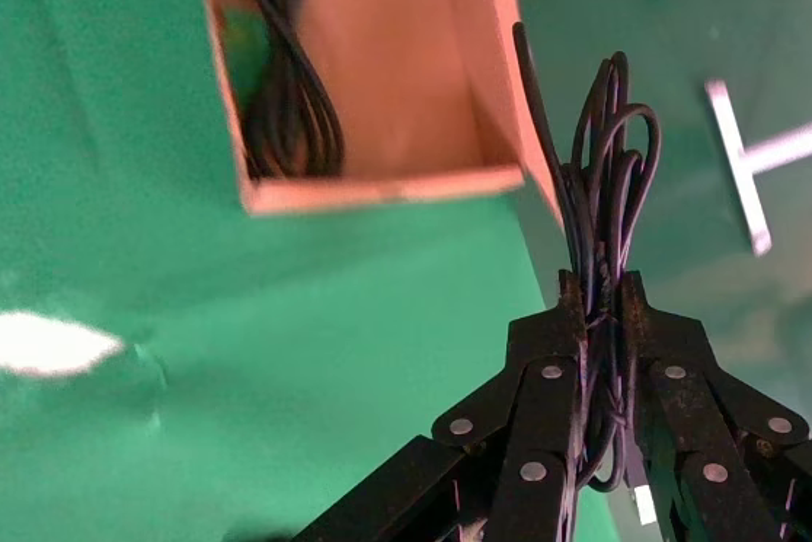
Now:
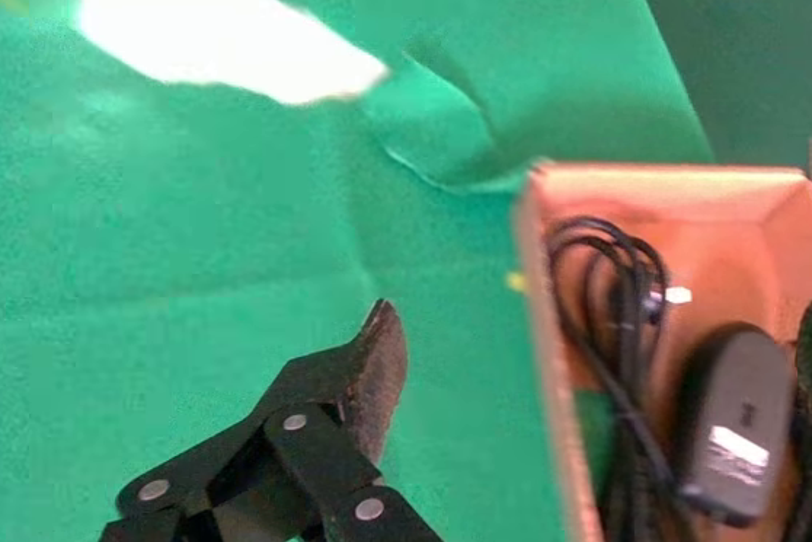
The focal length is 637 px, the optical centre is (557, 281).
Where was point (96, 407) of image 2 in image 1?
out of view
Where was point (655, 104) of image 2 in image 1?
out of view
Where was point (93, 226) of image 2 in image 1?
out of view
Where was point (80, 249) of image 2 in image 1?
out of view
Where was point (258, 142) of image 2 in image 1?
out of view
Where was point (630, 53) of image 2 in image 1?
out of view
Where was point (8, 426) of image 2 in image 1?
out of view
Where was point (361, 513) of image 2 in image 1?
on the gripper
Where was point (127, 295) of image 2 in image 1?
out of view
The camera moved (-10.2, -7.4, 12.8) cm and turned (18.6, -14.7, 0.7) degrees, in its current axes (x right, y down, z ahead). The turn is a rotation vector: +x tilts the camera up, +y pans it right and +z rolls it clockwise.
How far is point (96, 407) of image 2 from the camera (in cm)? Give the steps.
Same point in image 1: out of view, so can't triangulate
Depth by eye ≈ 25.8 cm
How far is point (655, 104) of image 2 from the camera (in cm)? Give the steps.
Same point in image 1: out of view, so can't triangulate
Depth by eye ≈ 45.1 cm
